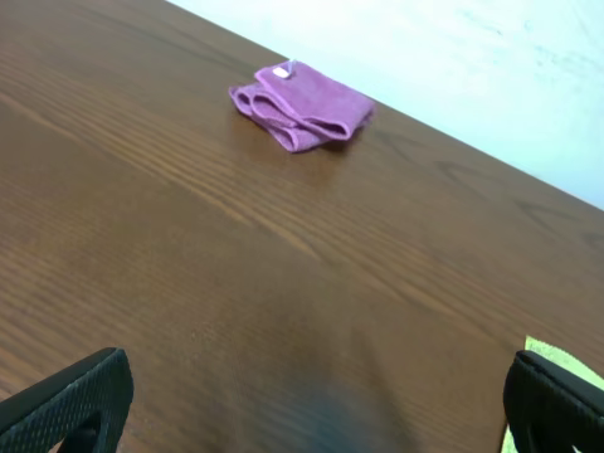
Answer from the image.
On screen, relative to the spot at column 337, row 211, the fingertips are lower.
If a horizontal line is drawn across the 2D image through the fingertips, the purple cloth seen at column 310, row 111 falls above it.
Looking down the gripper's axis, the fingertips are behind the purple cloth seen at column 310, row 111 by 14.4 inches.
